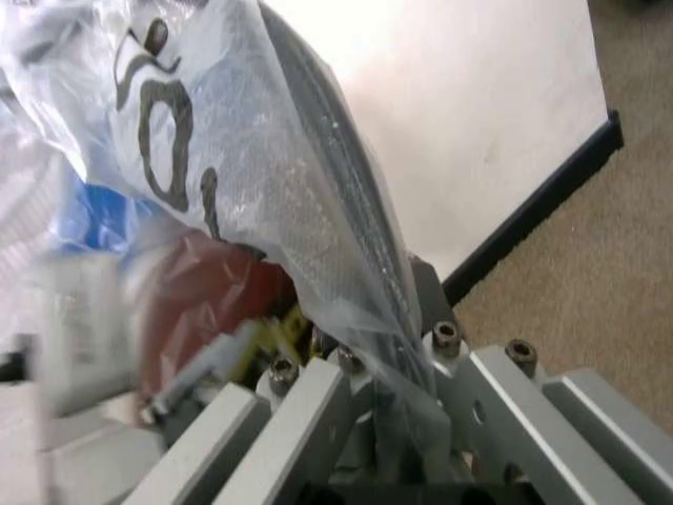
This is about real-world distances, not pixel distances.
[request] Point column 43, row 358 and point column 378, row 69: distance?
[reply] 40.2 cm.
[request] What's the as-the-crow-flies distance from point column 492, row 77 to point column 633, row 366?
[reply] 32.8 cm.
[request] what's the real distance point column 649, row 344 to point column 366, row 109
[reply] 41.5 cm.
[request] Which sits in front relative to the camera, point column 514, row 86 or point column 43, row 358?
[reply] Point column 43, row 358.
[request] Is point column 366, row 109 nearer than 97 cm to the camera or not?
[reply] Yes.
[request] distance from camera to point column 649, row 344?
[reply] 41.7 cm.
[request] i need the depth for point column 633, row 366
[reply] 41.8 cm.
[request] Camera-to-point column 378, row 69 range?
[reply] 42.6 cm.
